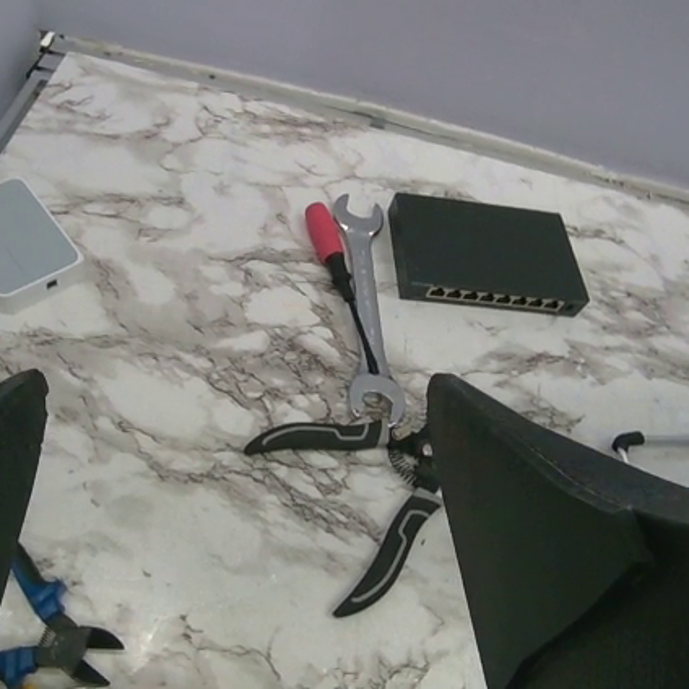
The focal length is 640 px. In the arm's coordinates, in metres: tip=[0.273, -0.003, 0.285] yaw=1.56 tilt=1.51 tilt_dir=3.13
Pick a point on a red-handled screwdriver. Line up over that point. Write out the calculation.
Red-handled screwdriver: at (322, 229)
Where the gripper would land: (179, 616)
Error right in the image ≈ 0.094 m
Error up in the image ≈ 0.296 m
Image right, in the arm's axes = (cos(yaw), sin(yaw)) = (cos(1.56), sin(1.56)) = (0.011, 1.000)
Image up, in the arm's axes = (-sin(yaw), cos(yaw)) = (-1.000, 0.011)
Move = error right · image right + error up · image up = 0.094 · (0.011, 1.000) + 0.296 · (-1.000, 0.011) = (-0.295, 0.097) m
Target = tip + move = (0.273, -0.003) + (-0.295, 0.097) = (-0.022, 0.094) m
Length of the move = √((-0.295)² + 0.097²) = 0.311 m
Lined up to begin with (within 0.02 m)? 0.311 ≥ 0.02, so no
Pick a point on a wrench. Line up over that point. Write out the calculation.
Wrench: at (359, 229)
Where the gripper would land: (179, 616)
Error right in the image ≈ 0.131 m
Error up in the image ≈ 0.311 m
Image right, in the arm's axes = (cos(yaw), sin(yaw)) = (cos(1.56), sin(1.56)) = (0.011, 1.000)
Image up, in the arm's axes = (-sin(yaw), cos(yaw)) = (-1.000, 0.011)
Move = error right · image right + error up · image up = 0.131 · (0.011, 1.000) + 0.311 · (-1.000, 0.011) = (-0.310, 0.134) m
Target = tip + move = (0.273, -0.003) + (-0.310, 0.134) = (-0.037, 0.131) m
Length of the move = √((-0.310)² + 0.134²) = 0.338 m
Lined up to begin with (within 0.02 m)? 0.338 ≥ 0.02, so no
